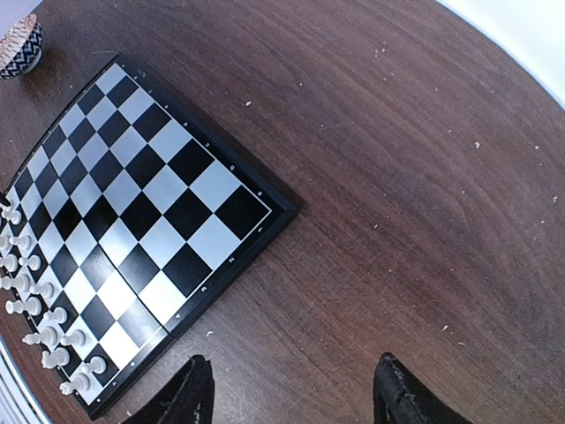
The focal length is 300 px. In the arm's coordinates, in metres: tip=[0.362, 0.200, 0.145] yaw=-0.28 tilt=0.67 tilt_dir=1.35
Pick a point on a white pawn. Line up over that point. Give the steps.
White pawn: at (79, 383)
Going straight down, the gripper lands at: (300, 323)
Error right in the image: about -0.201 m
Error up in the image: about -0.071 m
Image right, in the arm's axes = (cos(yaw), sin(yaw)) = (cos(-0.28), sin(-0.28)) = (0.961, -0.276)
Image up, in the arm's axes = (-sin(yaw), cos(yaw)) = (0.276, 0.961)
Move = error right * image right + error up * image up = -0.201 * (0.961, -0.276) + (-0.071) * (0.276, 0.961) = (-0.213, -0.013) m
New position = tip + move = (0.362, 0.200) + (-0.213, -0.013) = (0.149, 0.187) m
Distance to move = sqrt((-0.213)^2 + (-0.013)^2) = 0.213 m
Lined up before moving (within 0.02 m)? 0.213 >= 0.02, so no
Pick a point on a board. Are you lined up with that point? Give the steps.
Board: at (146, 215)
Going straight down, the gripper lands at: (300, 323)
Error right in the image: about -0.126 m
Error up in the image: about 0.086 m
Image right, in the arm's axes = (cos(yaw), sin(yaw)) = (cos(-0.28), sin(-0.28)) = (0.961, -0.276)
Image up, in the arm's axes = (-sin(yaw), cos(yaw)) = (0.276, 0.961)
Move = error right * image right + error up * image up = -0.126 * (0.961, -0.276) + 0.086 * (0.276, 0.961) = (-0.097, 0.117) m
New position = tip + move = (0.362, 0.200) + (-0.097, 0.117) = (0.265, 0.317) m
Distance to move = sqrt((-0.097)^2 + 0.117^2) = 0.152 m
Lined up (within 0.02 m)? 0.152 >= 0.02, so no
